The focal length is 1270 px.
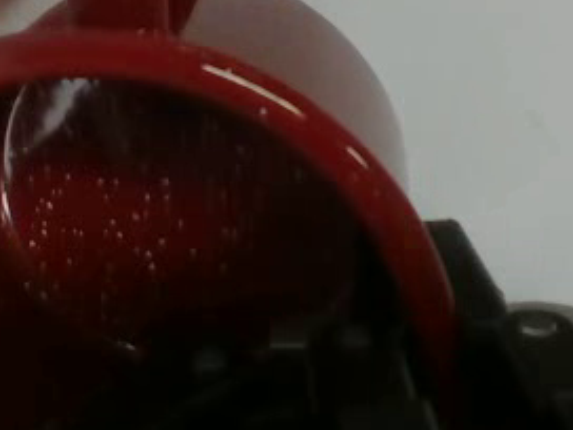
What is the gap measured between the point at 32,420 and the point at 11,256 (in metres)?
0.029

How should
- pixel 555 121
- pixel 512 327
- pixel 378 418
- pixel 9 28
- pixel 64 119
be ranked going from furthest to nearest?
pixel 9 28, pixel 555 121, pixel 64 119, pixel 512 327, pixel 378 418

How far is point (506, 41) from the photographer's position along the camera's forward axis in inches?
12.13

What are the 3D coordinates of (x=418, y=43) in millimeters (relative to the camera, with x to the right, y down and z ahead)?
(32, -42, 313)

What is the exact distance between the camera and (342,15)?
0.318m

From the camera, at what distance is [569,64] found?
0.304 meters

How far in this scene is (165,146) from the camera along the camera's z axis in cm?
21.7

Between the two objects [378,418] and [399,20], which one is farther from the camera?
[399,20]

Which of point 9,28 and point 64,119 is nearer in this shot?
point 64,119

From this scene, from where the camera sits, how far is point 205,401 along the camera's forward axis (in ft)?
0.461

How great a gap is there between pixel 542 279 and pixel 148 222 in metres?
0.115

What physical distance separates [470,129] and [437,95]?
0.46 inches

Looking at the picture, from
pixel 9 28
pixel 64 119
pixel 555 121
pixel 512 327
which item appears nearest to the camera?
pixel 512 327

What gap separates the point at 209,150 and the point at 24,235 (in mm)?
37

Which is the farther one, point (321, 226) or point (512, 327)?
point (321, 226)

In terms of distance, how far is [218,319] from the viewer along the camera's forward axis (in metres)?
0.229

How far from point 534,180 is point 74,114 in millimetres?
129

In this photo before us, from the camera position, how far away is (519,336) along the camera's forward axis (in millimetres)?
153

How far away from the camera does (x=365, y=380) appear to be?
14.3cm

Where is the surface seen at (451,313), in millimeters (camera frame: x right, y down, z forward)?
(21, 12, 163)

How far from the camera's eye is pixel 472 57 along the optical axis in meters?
0.310

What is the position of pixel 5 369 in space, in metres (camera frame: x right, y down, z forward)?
(-0.048, 0.026, 0.216)

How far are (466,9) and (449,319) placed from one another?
0.162 m
